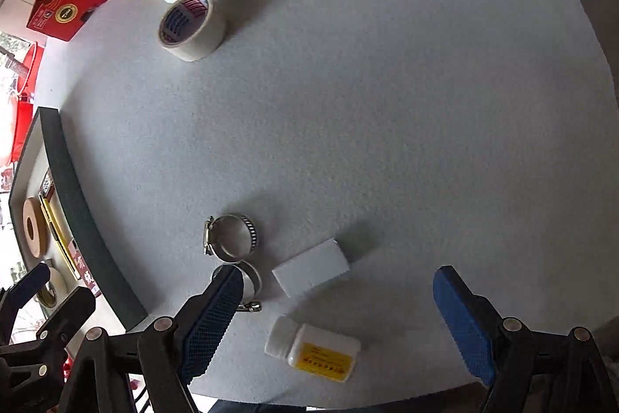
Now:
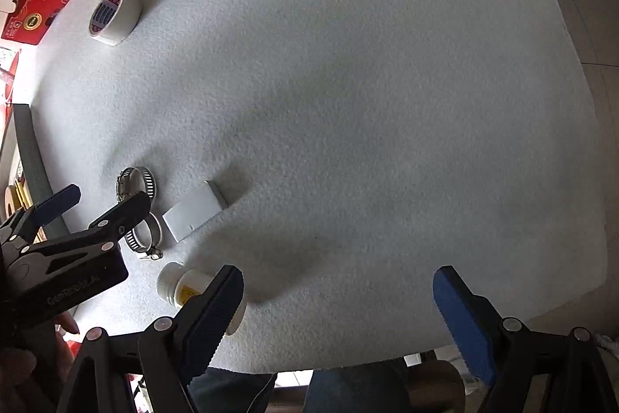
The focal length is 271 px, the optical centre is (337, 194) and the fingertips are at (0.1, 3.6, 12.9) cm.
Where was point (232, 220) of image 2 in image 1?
[355, 278]
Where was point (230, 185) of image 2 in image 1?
[354, 244]
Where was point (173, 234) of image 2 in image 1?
[284, 290]
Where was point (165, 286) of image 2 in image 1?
[280, 343]
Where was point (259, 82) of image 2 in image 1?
[391, 142]
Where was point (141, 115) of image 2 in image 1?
[237, 154]
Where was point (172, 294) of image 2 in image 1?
[287, 352]
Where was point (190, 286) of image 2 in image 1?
[312, 343]
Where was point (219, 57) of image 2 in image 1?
[344, 105]
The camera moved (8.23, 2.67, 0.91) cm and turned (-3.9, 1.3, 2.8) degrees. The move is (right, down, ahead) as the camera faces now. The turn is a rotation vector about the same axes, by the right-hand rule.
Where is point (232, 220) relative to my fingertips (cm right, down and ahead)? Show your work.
Match in image 1: (355, 278)
Lens distortion: small
Without the rotation = (355, 278) rotated by (3.9, -1.3, -2.8) degrees = (352, 257)
Parallax in x = 352 - 232 = 120 px
Pixels from centre = 352 - 337 = 15 px
Depth = (focal length * move right - pixels from centre * move ahead) / parallax = (271 * 8.23 - 15 * 0.91) / 120 = (2230.33 - 13.65) / 120 = 2216.68 / 120 = 18.5 cm
Right of the camera: about -7.6 cm
Down from the camera: about 1.9 cm
From the fingertips = (right, down, depth) - fingertips = (-7.6, 1.9, 18.5) - (0.1, 3.6, 12.9) = (-7.7, -1.7, 5.6) cm
Would the fingertips close on that exact spot? no
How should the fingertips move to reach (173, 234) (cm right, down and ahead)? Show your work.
Match in image 1: (284, 290)
Lens distortion: too large to triangulate
Depth by eye: about 18.1 cm
Right of the camera: about -12.8 cm
Down from the camera: about 3.1 cm
From the fingertips = (right, down, depth) - fingertips = (-12.8, 3.1, 18.1) - (0.1, 3.6, 12.9) = (-12.9, -0.5, 5.2) cm
Would the fingertips close on that exact spot? no
